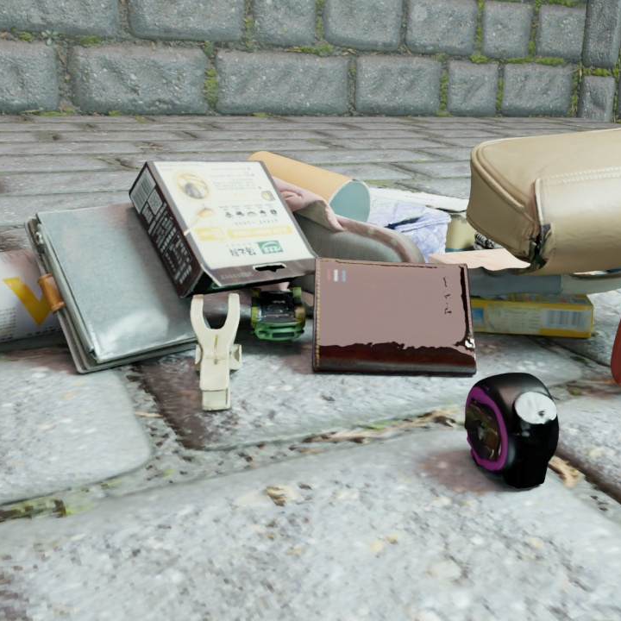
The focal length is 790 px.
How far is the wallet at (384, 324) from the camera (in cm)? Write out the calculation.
Edges: (313, 320), (471, 320)
Physical span ≈ 12.0 cm
Apparent span = 471 - 313 = 158 px
Depth = focal length · physical span / apparent span = 790 · 12.0 / 158 = 60.0 cm
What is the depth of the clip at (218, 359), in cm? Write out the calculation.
Edges: (202, 295), (204, 410)
Physical span ≈ 7.9 cm
Apparent span = √((204 - 202)² + (410 - 295)²) = 115 px
Depth = focal length · physical span / apparent span = 790 · 7.9 / 115 = 54.3 cm
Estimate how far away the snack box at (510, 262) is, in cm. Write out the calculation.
Edges: (427, 258), (602, 270)
Physical span ≈ 18.3 cm
Apparent span = √((602 - 427)² + (270 - 258)²) = 175 px
Depth = focal length · physical span / apparent span = 790 · 18.3 / 175 = 82.6 cm
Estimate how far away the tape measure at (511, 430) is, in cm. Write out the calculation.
Edges: (514, 372), (514, 488)
Physical span ≈ 6.5 cm
Apparent span = 488 - 372 = 116 px
Depth = focal length · physical span / apparent span = 790 · 6.5 / 116 = 44.3 cm
